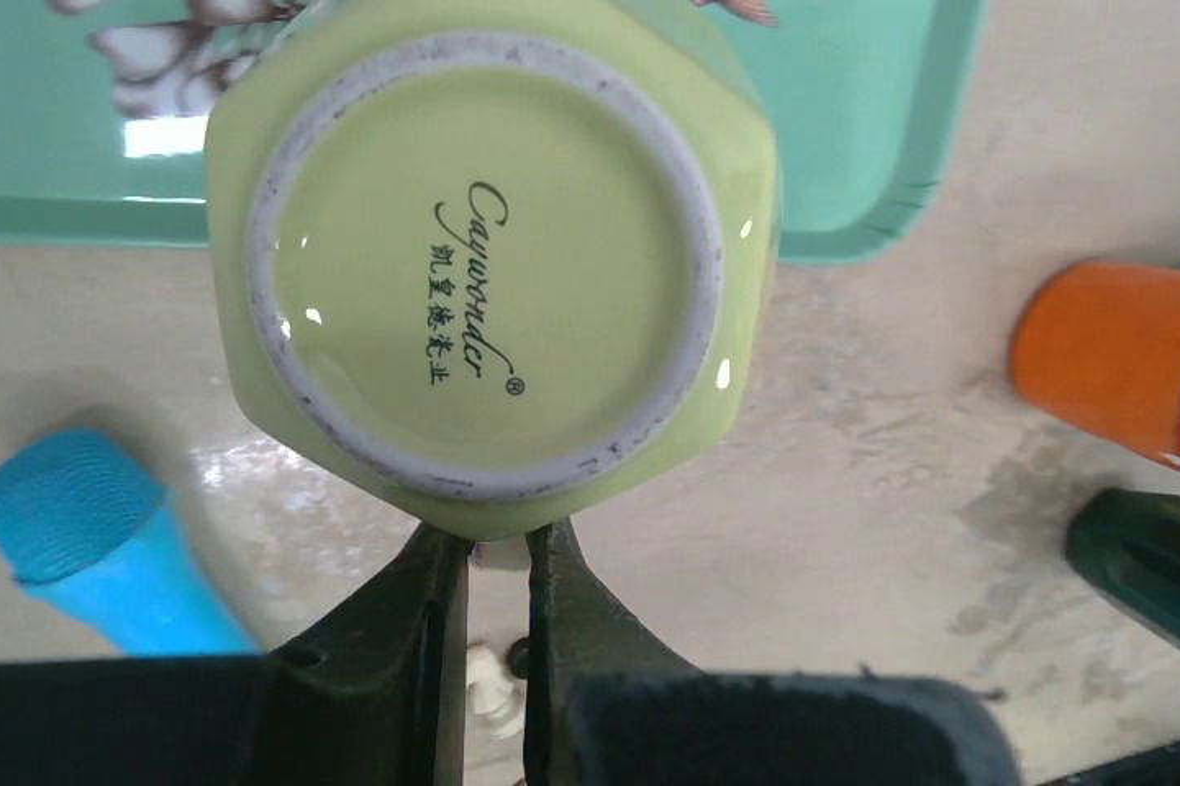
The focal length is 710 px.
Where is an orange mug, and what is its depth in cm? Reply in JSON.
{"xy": [1115, 364], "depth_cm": 31.6}
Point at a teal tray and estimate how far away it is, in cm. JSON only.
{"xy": [20, 140], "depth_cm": 20.5}
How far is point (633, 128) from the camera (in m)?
0.070
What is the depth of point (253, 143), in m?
0.069
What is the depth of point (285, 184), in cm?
6.9
